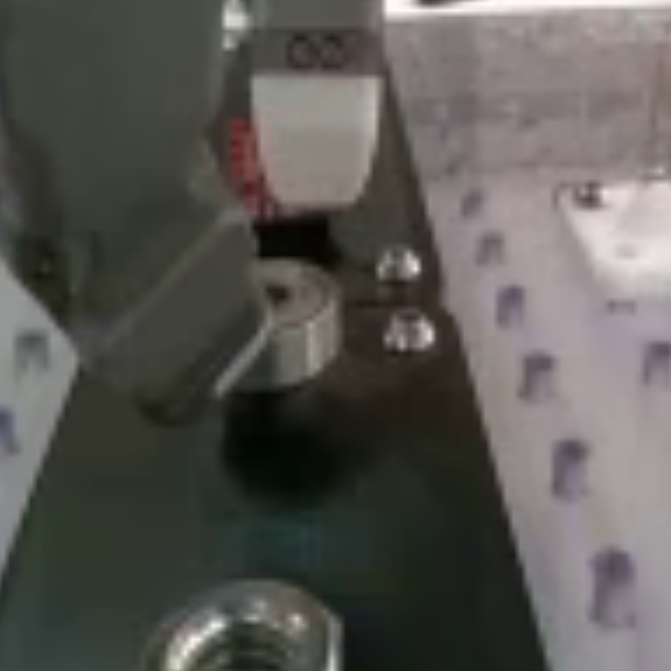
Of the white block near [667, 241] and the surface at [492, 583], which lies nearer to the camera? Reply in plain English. Between the white block near [667, 241] and the surface at [492, 583], the lens is nearest to the surface at [492, 583].
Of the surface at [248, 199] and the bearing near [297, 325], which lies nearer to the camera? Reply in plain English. Between the surface at [248, 199] and the bearing near [297, 325], the lens is nearest to the bearing near [297, 325].
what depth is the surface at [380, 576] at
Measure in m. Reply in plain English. From where the picture was taken, the surface at [380, 576] is about 0.130 metres away.
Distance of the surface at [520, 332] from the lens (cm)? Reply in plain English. The surface at [520, 332] is at a depth of 19.2 centimetres.
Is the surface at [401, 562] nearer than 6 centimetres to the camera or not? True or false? false
